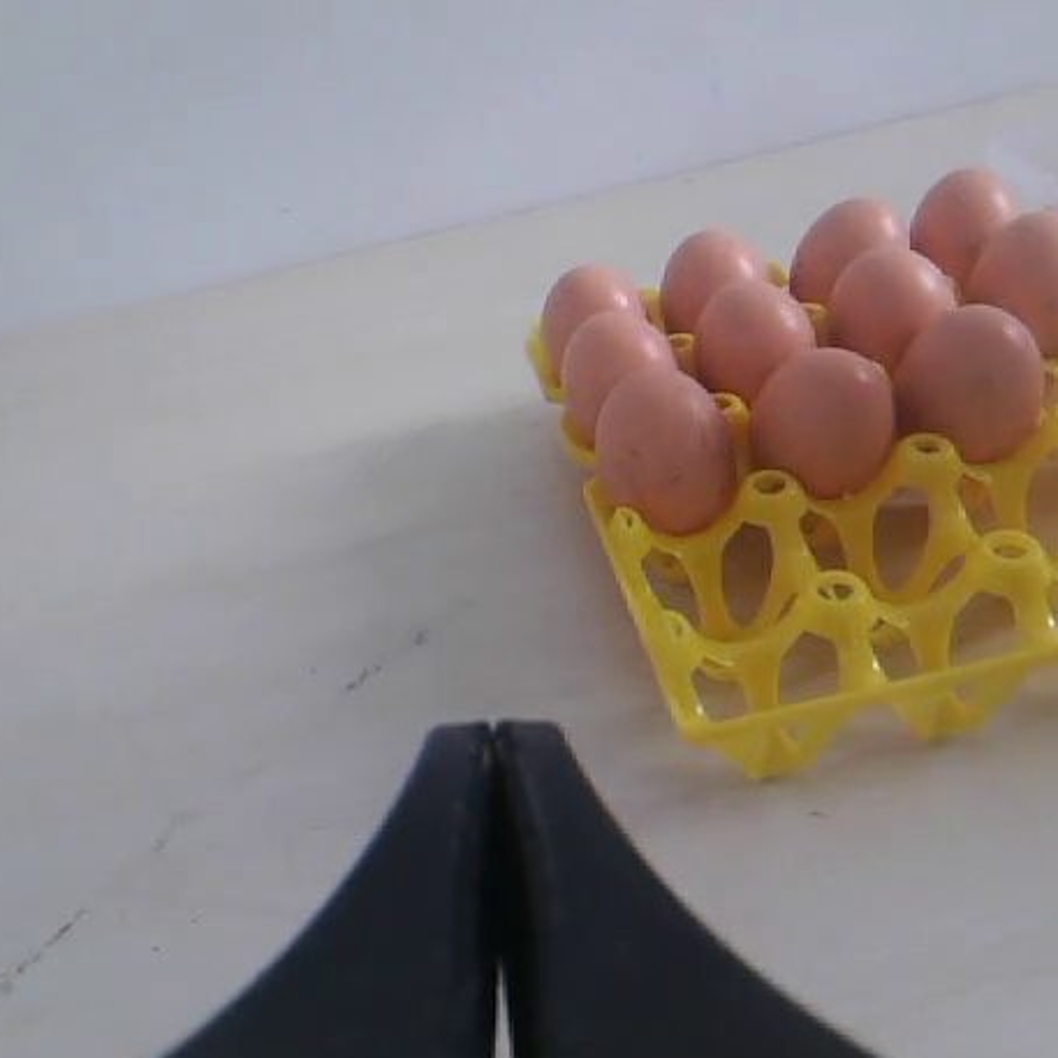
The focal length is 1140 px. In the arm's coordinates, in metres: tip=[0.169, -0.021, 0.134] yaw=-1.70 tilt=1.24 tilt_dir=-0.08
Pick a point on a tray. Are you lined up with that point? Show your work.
Tray: at (832, 695)
Where the gripper would land if lowered vertically: below the picture
Offset right in the picture ≈ 0.071 m
Offset up in the picture ≈ 0.124 m
Picture right, in the arm's axes = (cos(yaw), sin(yaw)) = (cos(-1.70), sin(-1.70)) = (-0.129, -0.992)
Picture up, in the arm's axes = (-sin(yaw), cos(yaw)) = (0.992, -0.129)
Move = offset right · picture right + offset up · picture up = 0.071 · (-0.129, -0.992) + 0.124 · (0.992, -0.129) = (0.114, -0.086) m
Goal = tip + move = (0.169, -0.021) + (0.114, -0.086) = (0.283, -0.107) m
Distance to move = √(0.114² + (-0.086)²) = 0.143 m
Lined up (within 0.02 m)? 0.143 ≥ 0.02, so no
